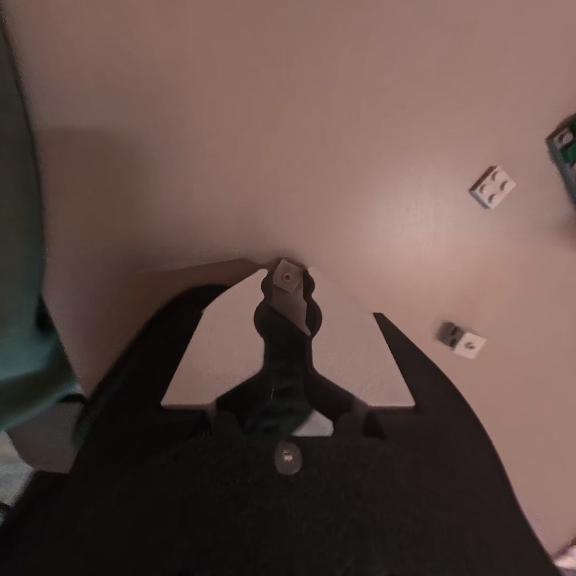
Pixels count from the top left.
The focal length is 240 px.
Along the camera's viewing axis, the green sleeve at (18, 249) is 12.3 centimeters out.
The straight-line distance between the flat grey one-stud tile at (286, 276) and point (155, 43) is 12.6 centimeters.
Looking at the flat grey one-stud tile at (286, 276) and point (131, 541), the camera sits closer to point (131, 541).
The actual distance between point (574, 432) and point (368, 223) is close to 25.8 centimeters.
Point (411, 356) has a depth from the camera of 7.7 centimeters.
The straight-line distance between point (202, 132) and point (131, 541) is 14.8 centimeters.
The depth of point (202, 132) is 12.3 centimeters.
